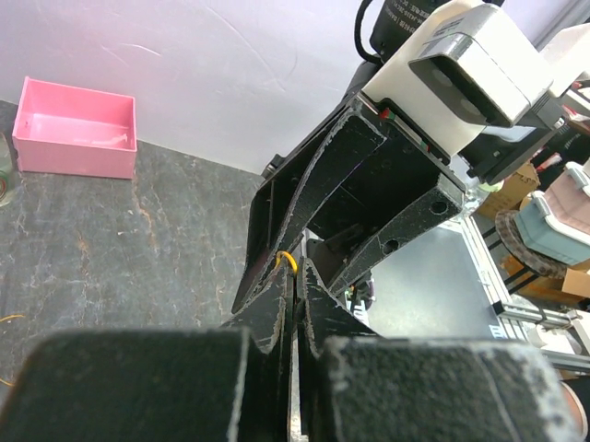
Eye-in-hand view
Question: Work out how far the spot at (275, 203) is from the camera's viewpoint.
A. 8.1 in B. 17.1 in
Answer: A.

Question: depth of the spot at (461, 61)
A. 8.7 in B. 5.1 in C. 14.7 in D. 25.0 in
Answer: B.

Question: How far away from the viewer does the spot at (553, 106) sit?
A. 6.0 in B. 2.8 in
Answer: A.

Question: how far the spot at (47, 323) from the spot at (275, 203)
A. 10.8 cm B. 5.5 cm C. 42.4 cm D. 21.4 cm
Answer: C.

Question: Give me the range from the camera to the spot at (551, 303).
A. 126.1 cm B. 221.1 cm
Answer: B.

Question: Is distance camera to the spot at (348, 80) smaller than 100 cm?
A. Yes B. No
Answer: A.

